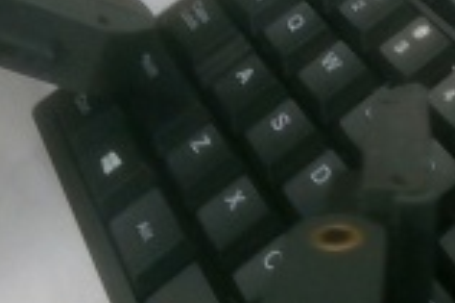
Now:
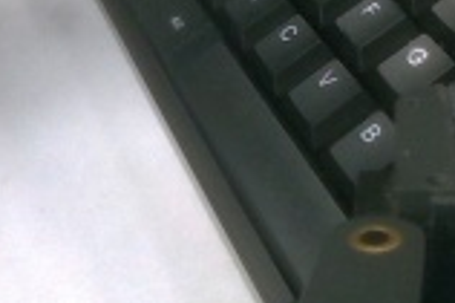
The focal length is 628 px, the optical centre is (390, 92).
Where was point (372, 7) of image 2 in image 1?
hidden
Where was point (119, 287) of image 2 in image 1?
out of view
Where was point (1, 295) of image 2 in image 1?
out of view
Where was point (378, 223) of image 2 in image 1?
on the gripper
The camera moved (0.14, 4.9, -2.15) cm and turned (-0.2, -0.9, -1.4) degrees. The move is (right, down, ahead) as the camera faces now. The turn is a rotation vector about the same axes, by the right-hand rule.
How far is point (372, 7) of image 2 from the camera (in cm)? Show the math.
In image 1: hidden, so can't triangulate
Depth by eye ≈ 15.2 cm
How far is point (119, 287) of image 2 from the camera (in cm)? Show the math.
In image 1: out of view, so can't triangulate
Depth by eye ≈ 15.0 cm
